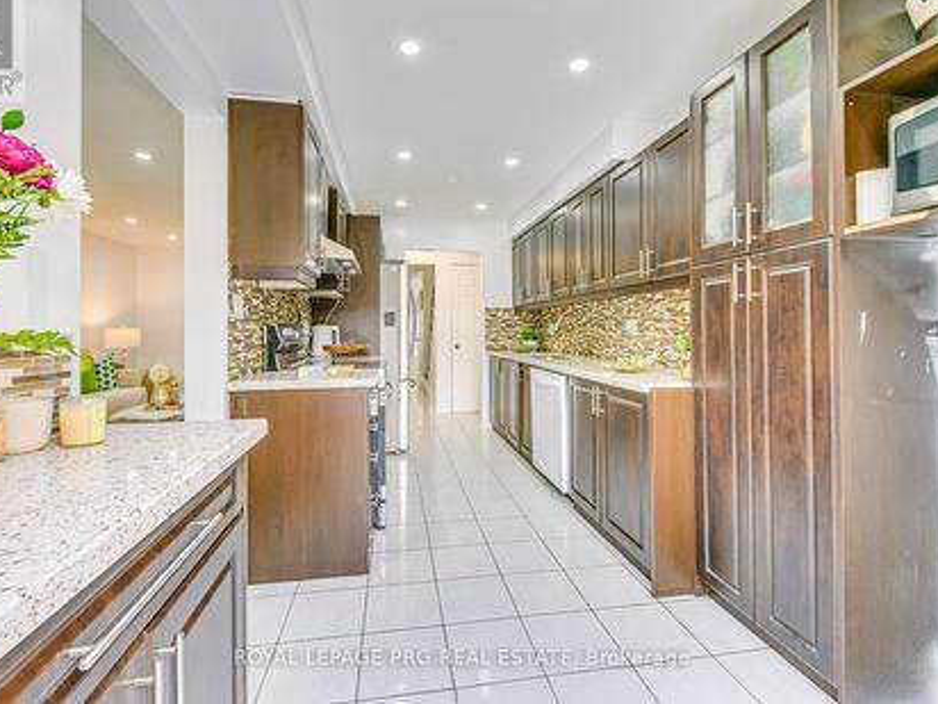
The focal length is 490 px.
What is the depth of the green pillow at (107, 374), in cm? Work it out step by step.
Edge pixels: (107, 354), (107, 390)
True size: about 41.9 cm
Size in the image = 390 - 354 = 36 px
Depth = focal length * true size / size in the image = 490 * 41.9 / 36 = 570.3 cm
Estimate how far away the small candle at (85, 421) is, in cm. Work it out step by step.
Edge pixels: (82, 395), (82, 446)
True size: about 11.6 cm
Size in the image = 446 - 395 = 51 px
Depth = focal length * true size / size in the image = 490 * 11.6 / 51 = 111.5 cm
